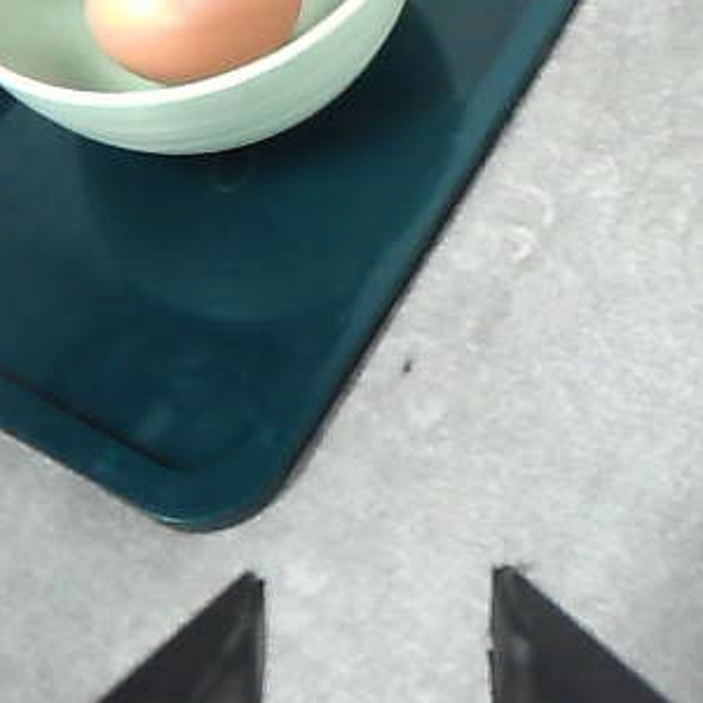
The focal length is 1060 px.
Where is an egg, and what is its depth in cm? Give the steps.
Position in the image: (183, 15)
Edge pixels: (87, 16), (298, 12)
Apparent size = √((298 - 87)² + (16 - 12)²) = 211 px
True size ≈ 5.5 cm
Distance from the camera = focal length · true size / apparent size = 1060 · 5.5 / 211 = 27.6 cm
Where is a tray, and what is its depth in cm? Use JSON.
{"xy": [158, 319], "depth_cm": 28.7}
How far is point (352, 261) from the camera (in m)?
0.28
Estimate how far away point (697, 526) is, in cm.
24.9
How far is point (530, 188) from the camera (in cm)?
29.1
